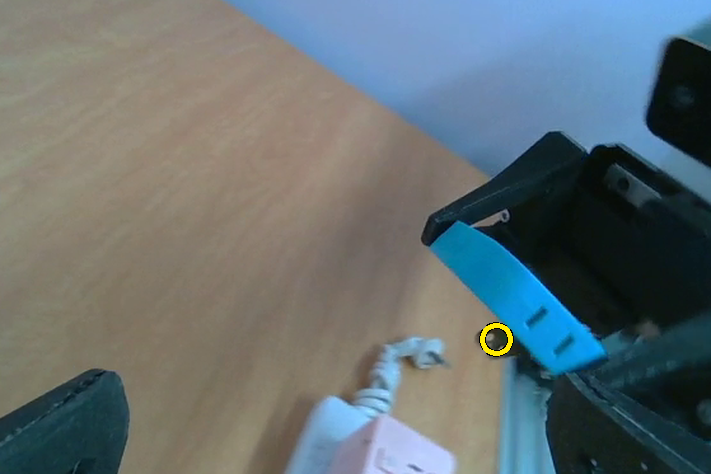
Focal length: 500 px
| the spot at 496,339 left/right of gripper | right |
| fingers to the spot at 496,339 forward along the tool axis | 7.3 cm |
